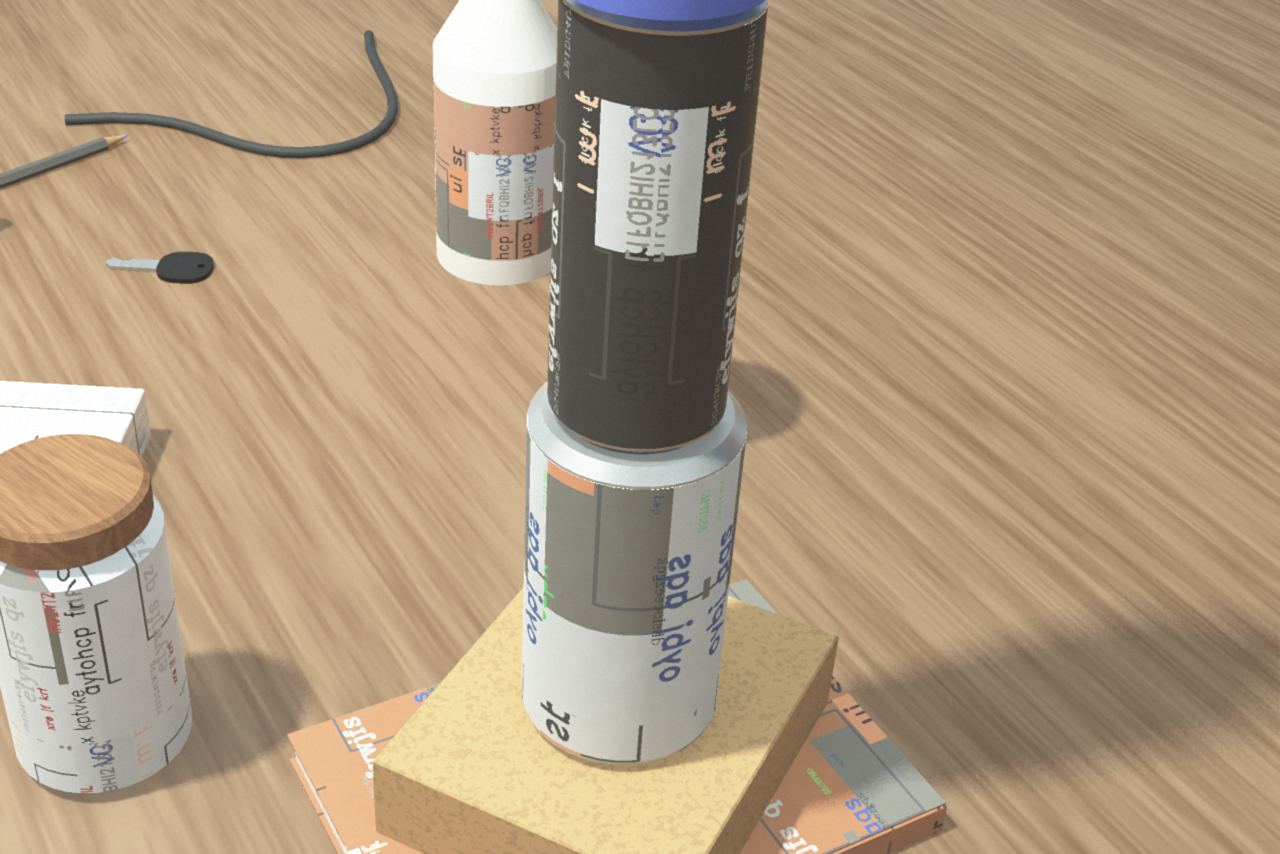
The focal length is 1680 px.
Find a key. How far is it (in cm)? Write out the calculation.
Location: (171, 266)
Edges: (108, 267), (213, 267)
Size in the image = 213 − 108 = 105 px
Physical size ≈ 5.4 cm
Depth = focal length × physical size ÷ size in the image = 1680 × 5.4 ÷ 105 = 86.4 cm
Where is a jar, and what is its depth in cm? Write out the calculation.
Location: (88, 616)
Edges: (58, 434), (109, 790)
Size in the image = √((109 − 58)² + (790 − 434)²) = 360 px
Physical size ≈ 12.6 cm
Depth = focal length × physical size ÷ size in the image = 1680 × 12.6 ÷ 360 = 58.8 cm
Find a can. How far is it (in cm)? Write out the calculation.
Location: (626, 587)
Edges: (524, 570), (729, 580)
Size in the image = √((729 − 524)² + (580 − 570)²) = 205 px
Physical size ≈ 6.3 cm
Depth = focal length × physical size ÷ size in the image = 1680 × 6.3 ÷ 205 = 51.6 cm
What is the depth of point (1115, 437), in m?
0.80
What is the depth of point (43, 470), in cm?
54.6
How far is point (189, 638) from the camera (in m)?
0.66
